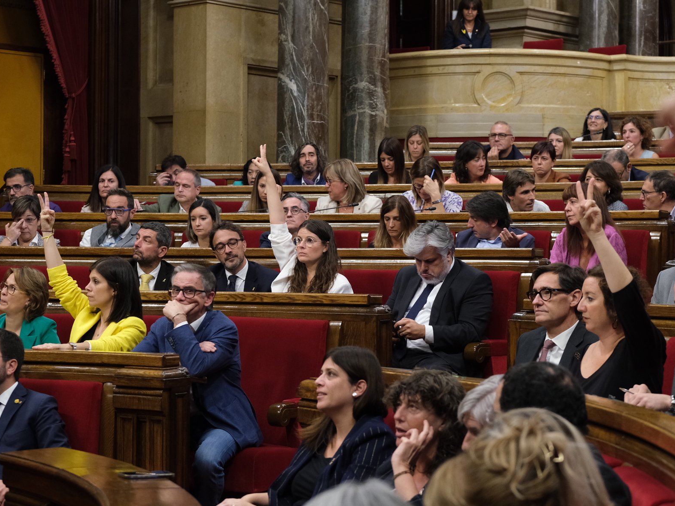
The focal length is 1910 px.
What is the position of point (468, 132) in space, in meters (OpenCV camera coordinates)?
(1.31, -1.21, 19.16)

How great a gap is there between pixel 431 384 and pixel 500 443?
2.06 metres

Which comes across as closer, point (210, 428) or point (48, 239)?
point (210, 428)

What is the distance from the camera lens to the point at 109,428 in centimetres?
547

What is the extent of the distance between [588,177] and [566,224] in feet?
2.89

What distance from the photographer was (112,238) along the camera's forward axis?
10.3 metres

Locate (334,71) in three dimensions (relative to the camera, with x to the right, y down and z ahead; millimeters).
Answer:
(-36, -1912, 20109)

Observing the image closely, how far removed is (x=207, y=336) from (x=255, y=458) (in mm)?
482

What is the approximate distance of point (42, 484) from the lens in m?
4.62

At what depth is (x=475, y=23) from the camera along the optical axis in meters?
19.9

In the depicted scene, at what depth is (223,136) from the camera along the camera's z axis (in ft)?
59.3

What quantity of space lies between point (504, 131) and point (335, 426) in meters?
9.51

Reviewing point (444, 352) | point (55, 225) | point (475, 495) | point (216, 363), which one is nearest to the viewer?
point (475, 495)

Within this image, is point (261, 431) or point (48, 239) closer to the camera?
point (261, 431)

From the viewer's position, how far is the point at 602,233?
4.36 metres

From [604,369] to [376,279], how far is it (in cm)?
341

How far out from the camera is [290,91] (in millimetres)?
16671

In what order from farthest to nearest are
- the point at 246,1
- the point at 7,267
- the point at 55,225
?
the point at 246,1 > the point at 55,225 > the point at 7,267

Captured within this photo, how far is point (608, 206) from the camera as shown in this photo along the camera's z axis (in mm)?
8878

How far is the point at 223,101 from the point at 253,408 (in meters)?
12.0

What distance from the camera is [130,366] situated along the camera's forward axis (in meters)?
5.51

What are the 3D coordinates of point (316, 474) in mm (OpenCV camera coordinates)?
(-52, 547, 4723)
